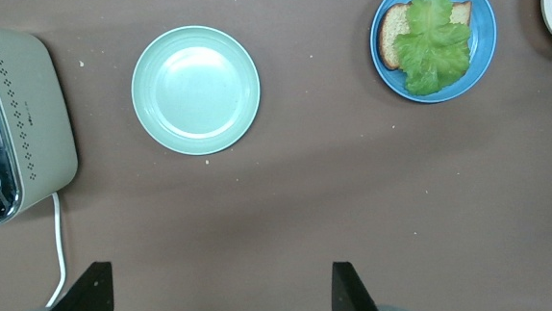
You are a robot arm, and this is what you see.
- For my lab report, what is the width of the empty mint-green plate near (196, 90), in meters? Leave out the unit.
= 0.201
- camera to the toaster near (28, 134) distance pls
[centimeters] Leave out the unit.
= 47.0
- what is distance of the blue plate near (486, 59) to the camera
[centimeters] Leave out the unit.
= 58.7
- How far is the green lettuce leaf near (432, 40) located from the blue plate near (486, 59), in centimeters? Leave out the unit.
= 10.3
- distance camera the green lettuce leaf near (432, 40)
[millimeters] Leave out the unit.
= 564
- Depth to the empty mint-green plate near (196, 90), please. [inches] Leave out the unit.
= 23.5
